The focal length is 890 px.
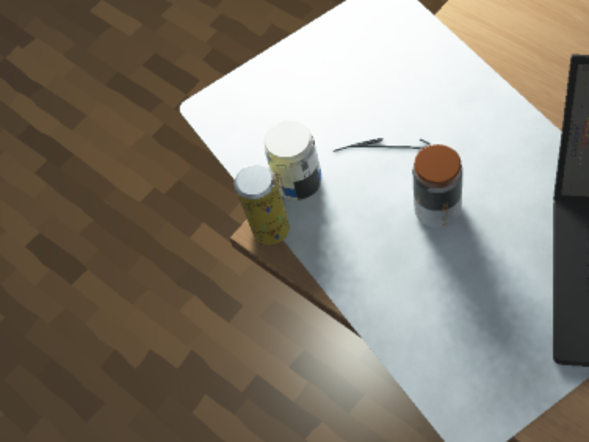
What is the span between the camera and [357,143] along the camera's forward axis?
4.242 ft

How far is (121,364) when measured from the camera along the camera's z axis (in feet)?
7.176

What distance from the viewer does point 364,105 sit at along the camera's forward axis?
52.31 inches

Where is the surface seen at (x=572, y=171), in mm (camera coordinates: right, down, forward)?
(367, -65, 1159)

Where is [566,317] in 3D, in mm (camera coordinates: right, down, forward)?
(343, 122, 1109)

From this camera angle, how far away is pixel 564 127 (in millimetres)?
1124

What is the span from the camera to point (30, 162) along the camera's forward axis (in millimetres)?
2534

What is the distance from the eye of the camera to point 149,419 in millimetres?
2107

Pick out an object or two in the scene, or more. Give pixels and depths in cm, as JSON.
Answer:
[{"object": "jar", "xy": [437, 185], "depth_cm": 111.3}, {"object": "can", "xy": [262, 204], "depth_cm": 113.5}]

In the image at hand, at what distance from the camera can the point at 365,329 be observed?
1.152 metres

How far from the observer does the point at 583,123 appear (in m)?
1.114
